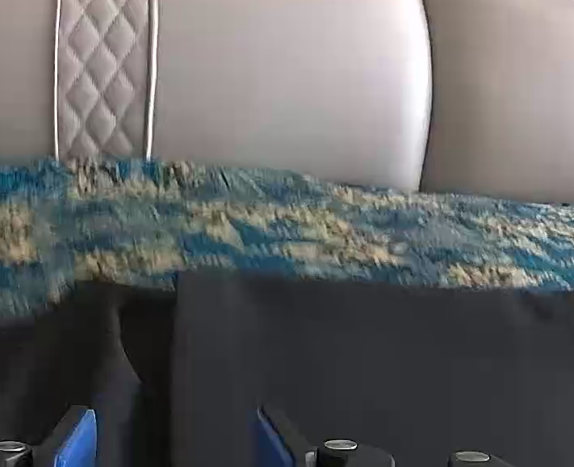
is the spot at (498, 352) nearer to camera compared to the grey backrest seen at (247, 71)
Write 1 for yes and 0 for no. -> 1
is the spot at (39, 258) nearer to camera compared to the spot at (120, 8)
Write 1 for yes and 0 for no. -> 1
is the spot at (515, 205) nearer to camera compared to the spot at (240, 212)
Write 1 for yes and 0 for no. -> 0
